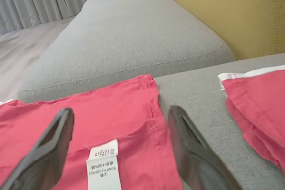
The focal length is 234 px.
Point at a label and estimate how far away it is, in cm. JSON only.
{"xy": [103, 172], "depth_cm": 19.2}
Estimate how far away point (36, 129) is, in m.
0.31
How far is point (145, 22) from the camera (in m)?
0.74
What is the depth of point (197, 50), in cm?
53.3
